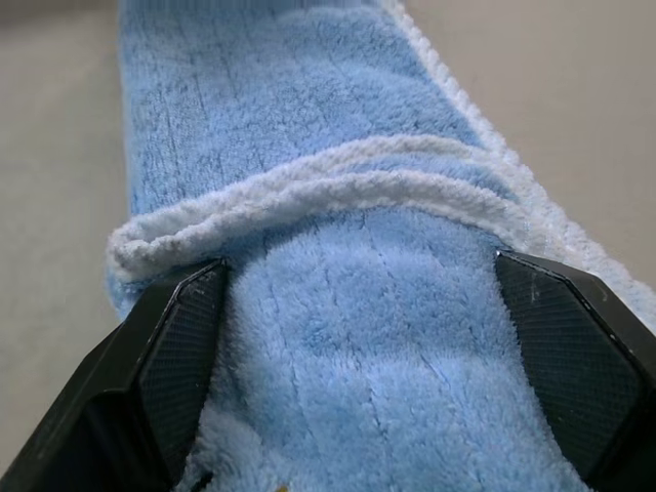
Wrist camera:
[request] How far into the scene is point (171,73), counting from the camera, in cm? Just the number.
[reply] 13
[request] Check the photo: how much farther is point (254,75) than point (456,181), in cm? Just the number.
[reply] 3
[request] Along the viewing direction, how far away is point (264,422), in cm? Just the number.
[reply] 8
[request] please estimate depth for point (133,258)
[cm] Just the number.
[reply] 9
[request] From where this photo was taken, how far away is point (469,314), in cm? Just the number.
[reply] 9
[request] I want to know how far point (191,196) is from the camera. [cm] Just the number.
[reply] 10
